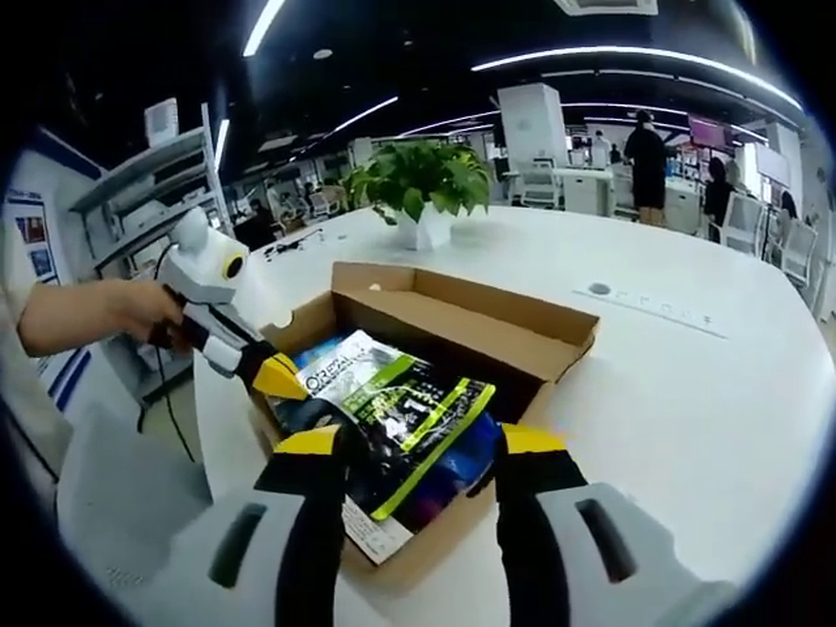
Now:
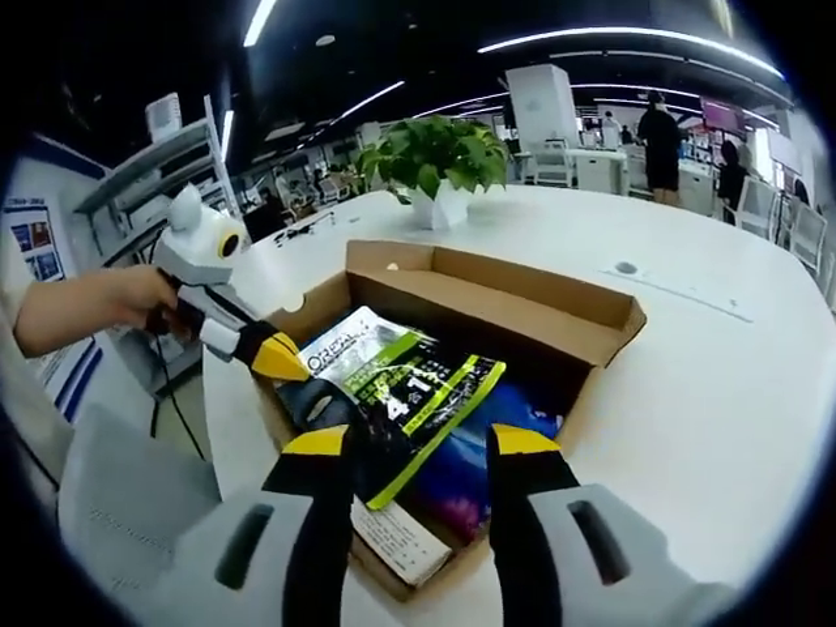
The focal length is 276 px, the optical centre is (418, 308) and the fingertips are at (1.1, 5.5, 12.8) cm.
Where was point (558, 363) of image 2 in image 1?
[512, 379]
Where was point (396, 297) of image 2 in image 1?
[375, 316]
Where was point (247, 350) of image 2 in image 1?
[248, 368]
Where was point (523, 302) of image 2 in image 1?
[491, 321]
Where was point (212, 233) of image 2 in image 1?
[217, 254]
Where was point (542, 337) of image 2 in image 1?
[497, 354]
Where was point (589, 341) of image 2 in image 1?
[546, 358]
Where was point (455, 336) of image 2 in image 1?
[424, 353]
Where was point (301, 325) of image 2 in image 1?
[289, 341]
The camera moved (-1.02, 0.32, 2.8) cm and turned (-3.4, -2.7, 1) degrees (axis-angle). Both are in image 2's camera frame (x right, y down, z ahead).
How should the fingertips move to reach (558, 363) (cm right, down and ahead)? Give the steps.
In image 1: (512, 379)
Lens distortion: too large to triangulate
Estimated depth ≈ 15.0 cm
Right of the camera ≈ 8.5 cm
Down from the camera ≈ 3.3 cm
Offset = (right, down, depth) - fingertips = (8.5, 3.3, 15.0) - (1.1, 5.5, 12.8) = (7.4, -2.2, 2.2) cm
If I closed now, would that point be between the fingertips? no
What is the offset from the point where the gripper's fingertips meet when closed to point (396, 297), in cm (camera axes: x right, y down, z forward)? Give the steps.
In image 1: (375, 316)
Lens distortion: small
Corrected for the turn = (375, 316) rotated by (3.4, 2.7, -1) degrees = (388, 300)
Parallax in x = 388 - 396 = -8 px, too small to triangulate
Estimated depth ≈ 26.1 cm
Right of the camera = (x - centre x) · depth / focal length = (396 - 418) · 26.1 / 276 = -2.1 cm
Down from the camera = (y - centre y) · depth / focal length = (297 - 308) · 26.1 / 276 = -1.0 cm
Offset = (right, down, depth) - fingertips = (-2.1, -1.0, 26.1) - (1.1, 5.5, 12.8) = (-3.2, -6.5, 13.3) cm
If I closed now, would that point be between the fingertips? no
